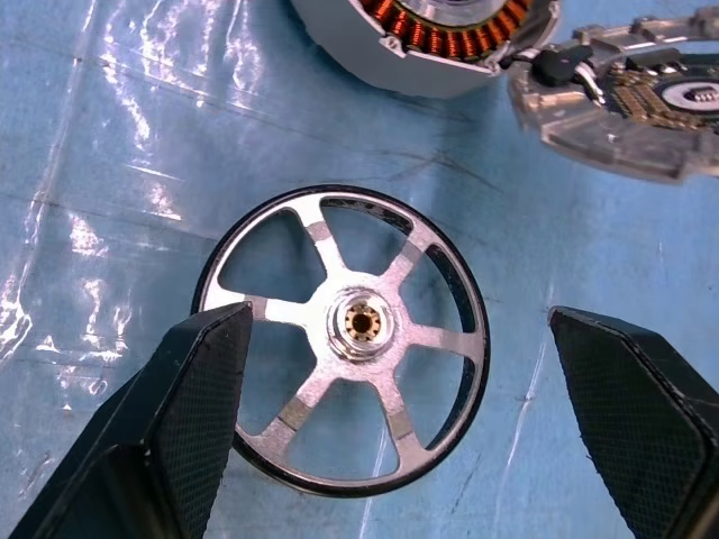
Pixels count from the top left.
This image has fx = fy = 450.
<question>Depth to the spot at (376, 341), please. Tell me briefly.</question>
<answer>12.6 cm, roughly.</answer>
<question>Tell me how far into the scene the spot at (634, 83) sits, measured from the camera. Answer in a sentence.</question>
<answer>It's about 12.3 cm away.</answer>
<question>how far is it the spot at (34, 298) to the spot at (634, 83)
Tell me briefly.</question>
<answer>Estimated: 17.3 cm.</answer>
